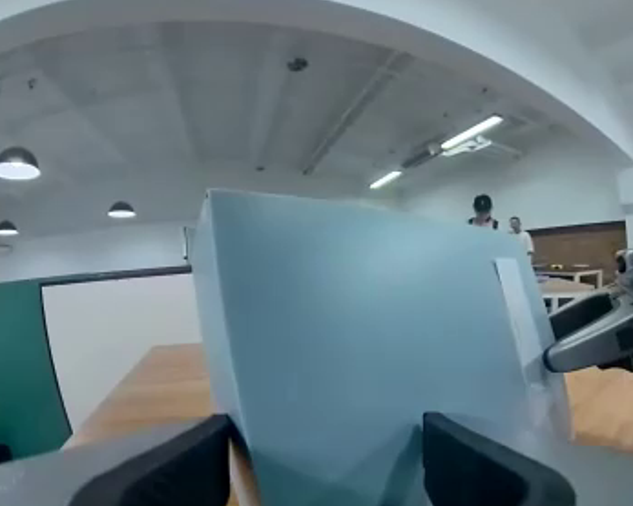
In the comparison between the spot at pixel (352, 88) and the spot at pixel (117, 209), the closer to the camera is the spot at pixel (352, 88).
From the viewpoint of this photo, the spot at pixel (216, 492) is 6 cm away.
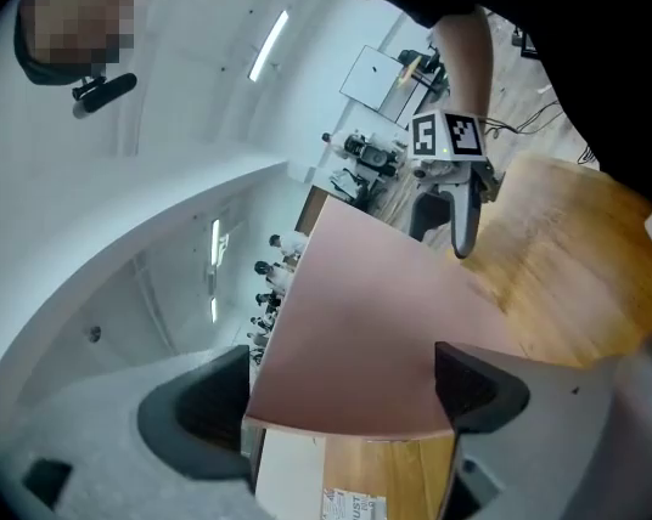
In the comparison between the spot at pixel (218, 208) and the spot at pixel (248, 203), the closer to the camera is the spot at pixel (218, 208).
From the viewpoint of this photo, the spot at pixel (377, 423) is 8 cm away.
